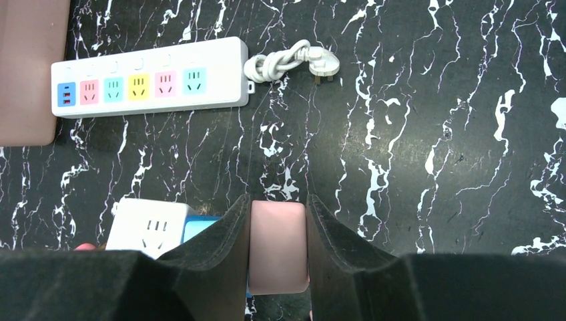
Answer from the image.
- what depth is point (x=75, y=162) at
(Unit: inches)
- Somewhere near 17.6 inches.
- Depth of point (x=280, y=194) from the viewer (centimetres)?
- Around 35.7 centimetres.
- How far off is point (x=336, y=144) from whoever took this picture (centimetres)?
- Close to 33.9 centimetres.
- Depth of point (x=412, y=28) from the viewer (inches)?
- Around 12.5 inches.
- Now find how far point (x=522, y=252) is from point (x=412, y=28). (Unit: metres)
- The distance is about 0.259 metres.
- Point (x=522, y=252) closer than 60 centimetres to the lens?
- yes
